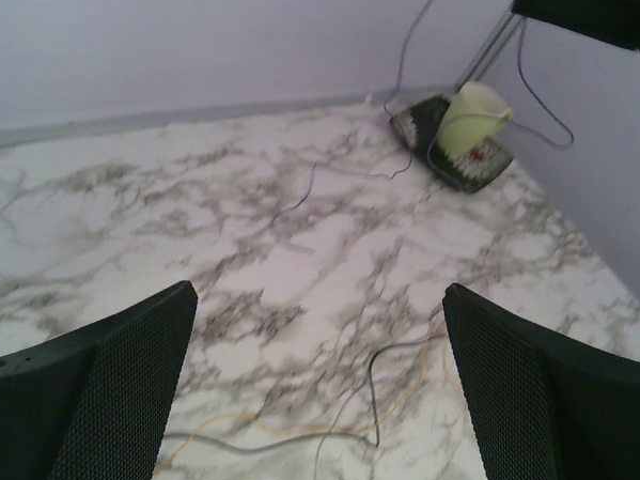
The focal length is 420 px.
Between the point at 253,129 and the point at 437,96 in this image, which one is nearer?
the point at 253,129

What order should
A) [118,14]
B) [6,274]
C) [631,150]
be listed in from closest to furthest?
[6,274] < [118,14] < [631,150]

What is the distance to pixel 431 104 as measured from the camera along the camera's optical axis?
0.79 metres

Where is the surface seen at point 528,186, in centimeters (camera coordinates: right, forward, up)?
(39.5, 78.4, 10.1)

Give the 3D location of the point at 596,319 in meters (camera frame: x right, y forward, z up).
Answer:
(0.431, 0.641, -0.123)

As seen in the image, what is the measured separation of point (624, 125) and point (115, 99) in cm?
82.6

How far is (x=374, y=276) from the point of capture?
1.813ft

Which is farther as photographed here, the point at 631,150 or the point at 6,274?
the point at 631,150

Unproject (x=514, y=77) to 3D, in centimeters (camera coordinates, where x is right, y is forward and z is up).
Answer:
(40.7, 86.3, 34.0)

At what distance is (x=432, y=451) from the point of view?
0.45 m

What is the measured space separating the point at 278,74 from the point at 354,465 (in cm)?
56.0

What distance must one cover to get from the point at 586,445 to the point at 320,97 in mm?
744

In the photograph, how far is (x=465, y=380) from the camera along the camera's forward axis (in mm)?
128

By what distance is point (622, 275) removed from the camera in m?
0.79

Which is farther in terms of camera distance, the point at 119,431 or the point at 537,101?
the point at 537,101

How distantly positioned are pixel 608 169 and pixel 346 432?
68.9cm

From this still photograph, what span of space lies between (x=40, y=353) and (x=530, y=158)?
96.3cm

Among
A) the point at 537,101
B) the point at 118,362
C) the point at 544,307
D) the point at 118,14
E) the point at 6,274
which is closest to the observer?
the point at 118,362

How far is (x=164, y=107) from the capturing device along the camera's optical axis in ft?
1.99

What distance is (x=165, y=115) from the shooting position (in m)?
0.60

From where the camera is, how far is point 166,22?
507 mm

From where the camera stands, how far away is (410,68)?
82.5cm

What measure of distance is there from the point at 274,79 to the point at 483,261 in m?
0.44
